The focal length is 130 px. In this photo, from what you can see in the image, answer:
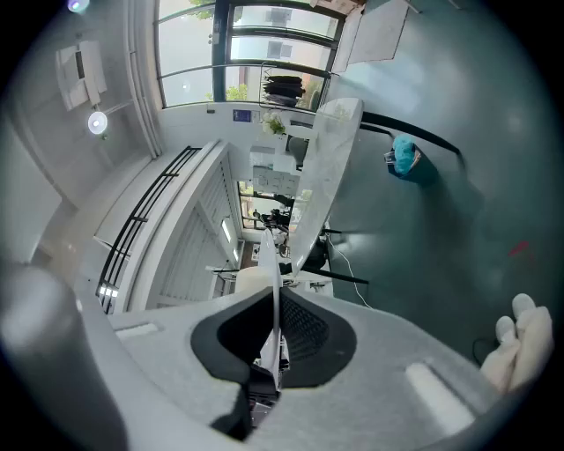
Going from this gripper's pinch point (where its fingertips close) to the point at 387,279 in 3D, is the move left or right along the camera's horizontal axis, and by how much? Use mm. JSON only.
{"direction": "right", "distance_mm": 858}

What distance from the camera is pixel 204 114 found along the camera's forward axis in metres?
2.569

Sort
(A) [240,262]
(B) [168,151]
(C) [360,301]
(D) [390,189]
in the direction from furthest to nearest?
(A) [240,262]
(B) [168,151]
(C) [360,301]
(D) [390,189]

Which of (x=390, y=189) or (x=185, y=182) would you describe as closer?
(x=390, y=189)

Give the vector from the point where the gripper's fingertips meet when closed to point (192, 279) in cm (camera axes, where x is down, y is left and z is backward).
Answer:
(128.4, 210.1, -267.2)

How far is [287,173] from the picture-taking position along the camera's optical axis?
364.4 cm

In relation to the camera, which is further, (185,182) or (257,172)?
(257,172)

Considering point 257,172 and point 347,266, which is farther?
point 257,172

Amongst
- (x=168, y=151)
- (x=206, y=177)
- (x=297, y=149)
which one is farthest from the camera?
(x=168, y=151)

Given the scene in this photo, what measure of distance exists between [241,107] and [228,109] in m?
0.324

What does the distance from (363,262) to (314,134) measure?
1204 mm

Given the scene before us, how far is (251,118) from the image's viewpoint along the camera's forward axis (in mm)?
2743

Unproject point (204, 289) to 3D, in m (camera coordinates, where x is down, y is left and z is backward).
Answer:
(1.914, 2.225, -3.419)

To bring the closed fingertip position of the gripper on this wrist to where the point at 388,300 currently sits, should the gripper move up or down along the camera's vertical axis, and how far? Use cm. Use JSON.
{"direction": "down", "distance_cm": 53.3}

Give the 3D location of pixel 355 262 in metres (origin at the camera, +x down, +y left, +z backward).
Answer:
(0.411, -0.825, -1.293)

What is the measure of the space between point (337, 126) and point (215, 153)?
3292 millimetres

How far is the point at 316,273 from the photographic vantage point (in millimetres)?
1029

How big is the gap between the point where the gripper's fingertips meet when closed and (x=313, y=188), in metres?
0.754

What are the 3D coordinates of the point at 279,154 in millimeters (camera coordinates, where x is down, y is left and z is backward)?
(-1780, -18, -3131)

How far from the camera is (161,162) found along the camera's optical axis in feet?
9.673

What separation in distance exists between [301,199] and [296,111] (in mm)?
2938

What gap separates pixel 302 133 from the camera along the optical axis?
0.734 m

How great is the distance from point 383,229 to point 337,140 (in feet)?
2.881

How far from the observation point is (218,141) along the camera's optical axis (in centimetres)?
320.6

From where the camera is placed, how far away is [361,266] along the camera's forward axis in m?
1.178

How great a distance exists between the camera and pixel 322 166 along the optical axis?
0.637 m

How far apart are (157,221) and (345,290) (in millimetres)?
2776
